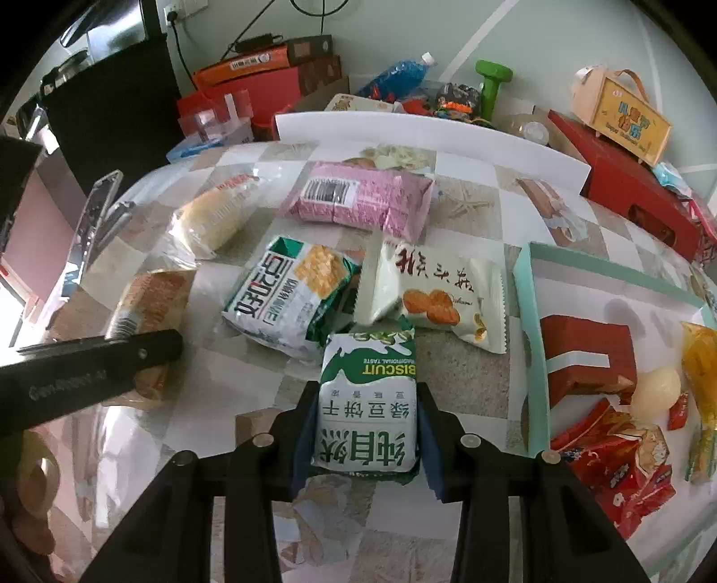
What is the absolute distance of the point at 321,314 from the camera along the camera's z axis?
0.14 meters

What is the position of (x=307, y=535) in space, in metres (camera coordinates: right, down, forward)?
(-0.027, 0.106, 0.100)

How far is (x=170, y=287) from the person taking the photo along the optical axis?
138mm

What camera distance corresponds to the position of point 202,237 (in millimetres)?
160

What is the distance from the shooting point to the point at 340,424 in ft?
0.32

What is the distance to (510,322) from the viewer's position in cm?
15.6

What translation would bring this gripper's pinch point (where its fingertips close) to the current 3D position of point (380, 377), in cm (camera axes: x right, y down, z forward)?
(0.6, -1.2, -2.2)

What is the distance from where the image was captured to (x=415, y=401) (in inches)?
4.05

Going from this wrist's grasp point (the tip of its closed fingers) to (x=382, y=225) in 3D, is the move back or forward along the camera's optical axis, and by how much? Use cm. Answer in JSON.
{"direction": "forward", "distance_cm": 4.6}

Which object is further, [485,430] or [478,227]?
[478,227]

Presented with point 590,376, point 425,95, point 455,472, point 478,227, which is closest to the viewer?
point 455,472

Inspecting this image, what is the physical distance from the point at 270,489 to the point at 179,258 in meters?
0.21

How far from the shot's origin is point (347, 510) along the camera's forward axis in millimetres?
108

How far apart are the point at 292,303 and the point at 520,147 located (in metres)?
0.30

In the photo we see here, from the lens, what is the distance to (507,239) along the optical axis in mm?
191

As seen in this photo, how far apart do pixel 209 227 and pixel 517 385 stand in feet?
0.72

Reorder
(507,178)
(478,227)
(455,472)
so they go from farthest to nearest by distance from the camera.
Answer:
(507,178) → (478,227) → (455,472)

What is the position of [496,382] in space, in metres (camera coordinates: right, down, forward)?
(0.074, 0.037, 0.137)

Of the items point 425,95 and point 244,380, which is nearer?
point 244,380

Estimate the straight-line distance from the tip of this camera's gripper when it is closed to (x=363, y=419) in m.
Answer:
0.03

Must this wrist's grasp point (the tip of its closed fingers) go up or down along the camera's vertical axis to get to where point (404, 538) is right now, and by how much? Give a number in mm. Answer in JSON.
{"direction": "down", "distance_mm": 69}

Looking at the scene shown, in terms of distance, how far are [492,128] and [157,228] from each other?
51.6cm

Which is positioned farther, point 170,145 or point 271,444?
point 170,145

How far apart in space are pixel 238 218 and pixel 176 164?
0.30 metres

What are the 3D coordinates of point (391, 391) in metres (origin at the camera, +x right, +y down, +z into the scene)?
(0.011, 0.029, 0.105)

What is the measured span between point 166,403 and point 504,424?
19.8 centimetres

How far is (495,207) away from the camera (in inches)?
8.07
